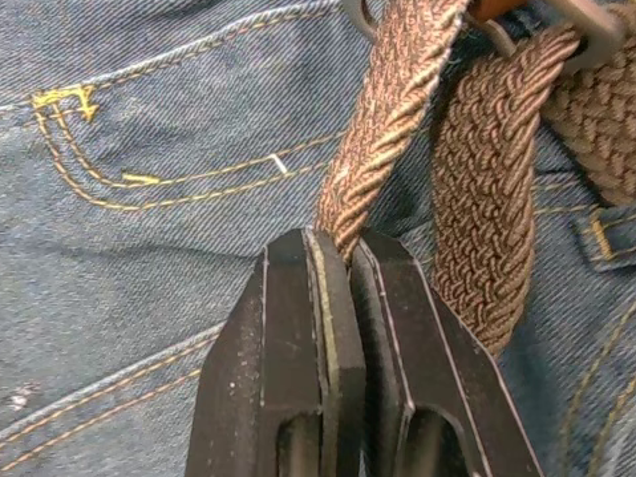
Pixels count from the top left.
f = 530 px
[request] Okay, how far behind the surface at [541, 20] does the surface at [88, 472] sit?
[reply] 4.1 centimeters
